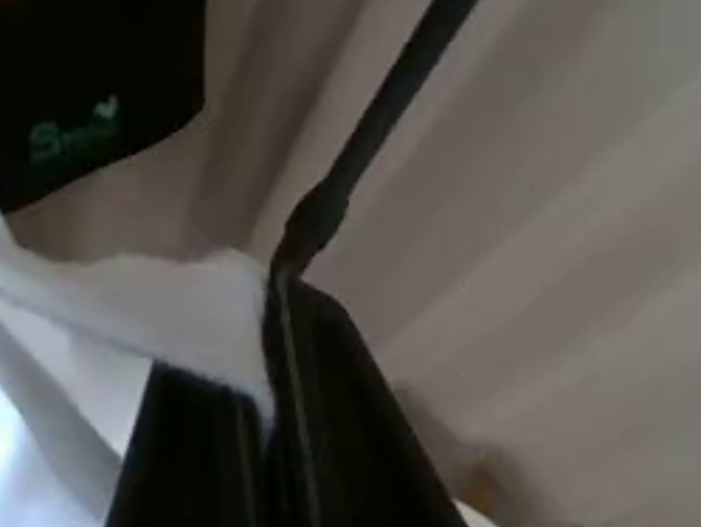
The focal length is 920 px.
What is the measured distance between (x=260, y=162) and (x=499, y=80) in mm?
264

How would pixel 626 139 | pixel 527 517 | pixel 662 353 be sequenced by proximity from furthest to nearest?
pixel 527 517 → pixel 662 353 → pixel 626 139

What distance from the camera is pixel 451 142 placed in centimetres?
93.9

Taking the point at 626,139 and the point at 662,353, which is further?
the point at 662,353

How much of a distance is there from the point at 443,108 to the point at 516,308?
0.902 feet

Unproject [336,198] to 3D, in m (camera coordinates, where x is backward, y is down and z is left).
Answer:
(-0.594, -0.040, 0.011)

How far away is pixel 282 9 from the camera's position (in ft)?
2.807

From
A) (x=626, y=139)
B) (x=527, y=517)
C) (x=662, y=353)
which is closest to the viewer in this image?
(x=626, y=139)

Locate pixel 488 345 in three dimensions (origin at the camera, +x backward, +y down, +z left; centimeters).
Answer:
(-115.9, 10.1, -16.2)

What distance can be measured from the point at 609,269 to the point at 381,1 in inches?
14.76

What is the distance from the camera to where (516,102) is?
0.859m

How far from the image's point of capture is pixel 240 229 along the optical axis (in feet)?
3.572

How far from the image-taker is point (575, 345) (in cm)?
108.6

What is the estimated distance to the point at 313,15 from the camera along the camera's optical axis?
0.823 metres

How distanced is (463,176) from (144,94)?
13.01 inches

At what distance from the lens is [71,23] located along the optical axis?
693 mm

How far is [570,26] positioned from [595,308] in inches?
13.66

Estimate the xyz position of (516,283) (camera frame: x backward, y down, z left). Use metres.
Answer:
(-1.038, 0.024, -0.173)

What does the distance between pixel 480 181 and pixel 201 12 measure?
330 mm

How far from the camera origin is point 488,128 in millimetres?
894

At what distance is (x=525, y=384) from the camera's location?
119.1 cm

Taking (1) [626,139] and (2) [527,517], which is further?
(2) [527,517]
